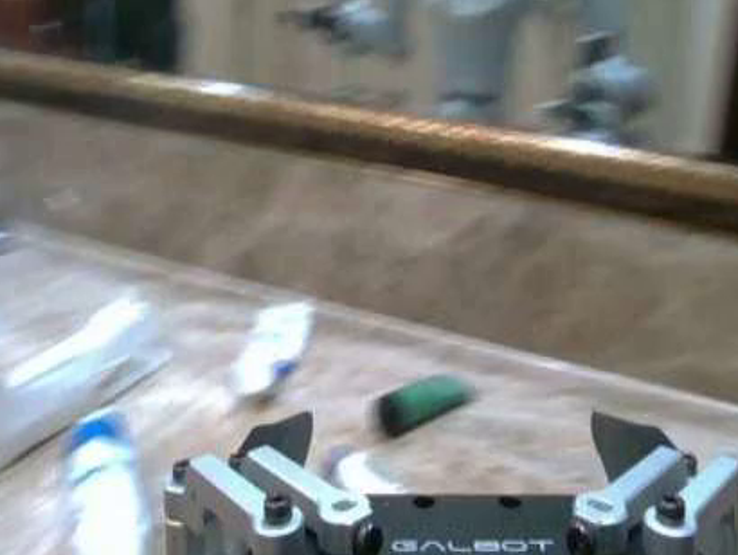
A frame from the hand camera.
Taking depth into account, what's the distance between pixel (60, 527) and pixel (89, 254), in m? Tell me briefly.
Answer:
The distance is about 0.43 m.
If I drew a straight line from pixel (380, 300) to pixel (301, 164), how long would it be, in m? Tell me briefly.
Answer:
My estimate is 0.14 m.
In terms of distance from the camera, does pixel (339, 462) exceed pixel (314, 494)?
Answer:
Yes.
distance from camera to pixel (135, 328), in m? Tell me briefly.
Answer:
It's roughly 0.54 m from the lens.
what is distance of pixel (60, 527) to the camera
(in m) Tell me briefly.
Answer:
Approximately 0.39 m.
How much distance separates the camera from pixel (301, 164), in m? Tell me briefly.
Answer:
About 0.67 m.
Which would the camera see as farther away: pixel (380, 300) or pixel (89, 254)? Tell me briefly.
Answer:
The farther one is pixel (89, 254).
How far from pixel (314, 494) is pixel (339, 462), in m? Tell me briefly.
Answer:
Straight line: 0.33 m.
